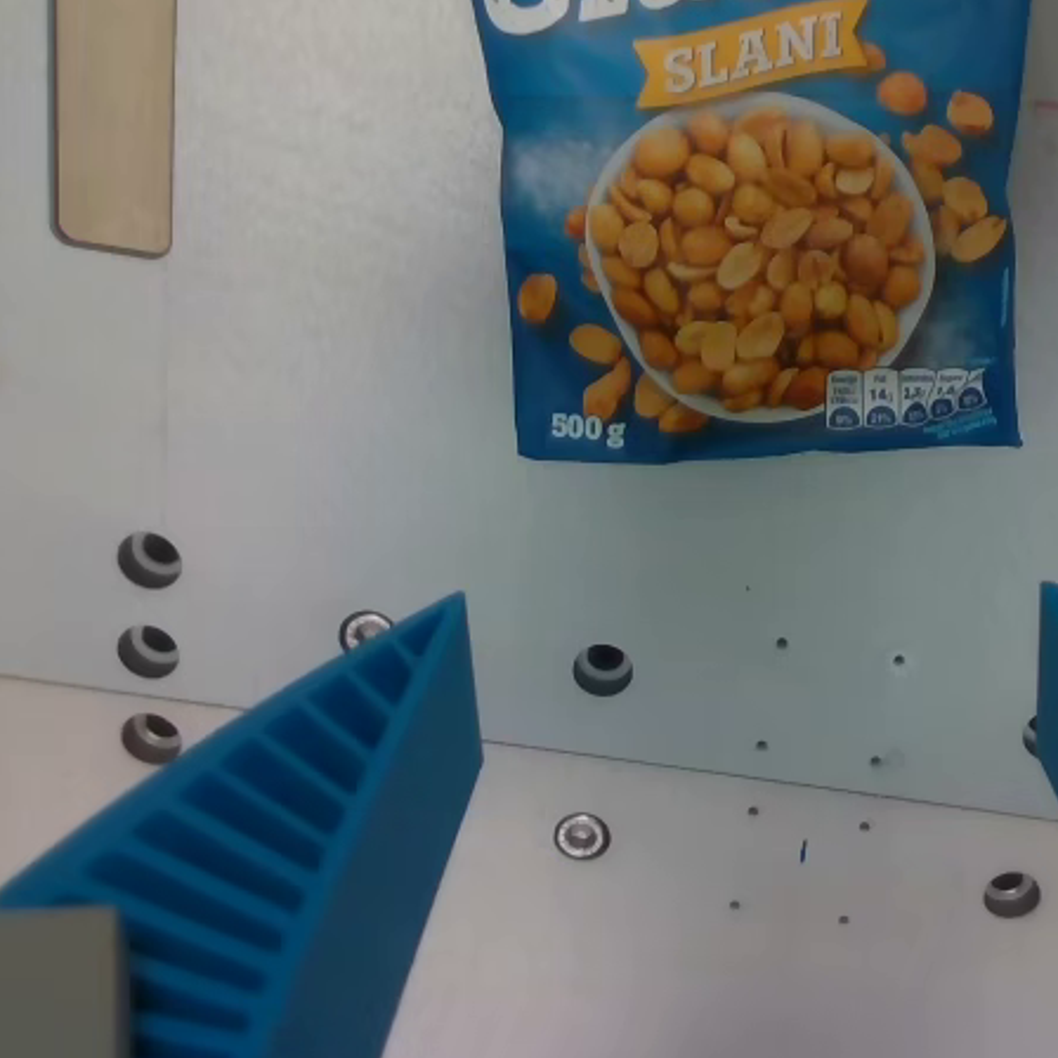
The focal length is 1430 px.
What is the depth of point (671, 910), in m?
0.472
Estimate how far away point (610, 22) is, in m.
0.334
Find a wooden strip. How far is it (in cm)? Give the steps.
Position in the image: (114, 90)
Endpoints: (53, 100), (173, 100)
Apparent size = 173 - 53 = 120 px
Real size ≈ 3.1 cm
Depth = focal length × real size / apparent size = 1430 × 3.1 / 120 = 36.9 cm
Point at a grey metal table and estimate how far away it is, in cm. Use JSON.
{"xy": [310, 414], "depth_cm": 40.4}
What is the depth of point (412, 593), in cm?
42.7
